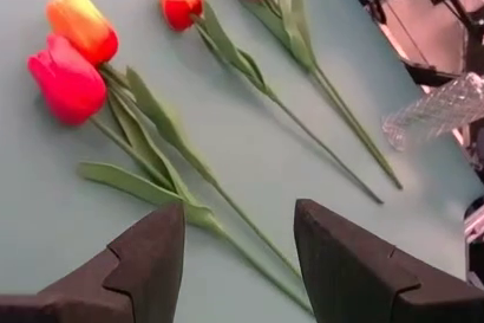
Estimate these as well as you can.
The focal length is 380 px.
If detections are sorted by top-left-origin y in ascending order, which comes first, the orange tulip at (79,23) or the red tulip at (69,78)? the orange tulip
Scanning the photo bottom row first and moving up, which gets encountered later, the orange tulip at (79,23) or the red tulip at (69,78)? the orange tulip
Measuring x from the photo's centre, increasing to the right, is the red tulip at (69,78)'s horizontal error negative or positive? negative
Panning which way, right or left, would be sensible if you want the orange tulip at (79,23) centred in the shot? left
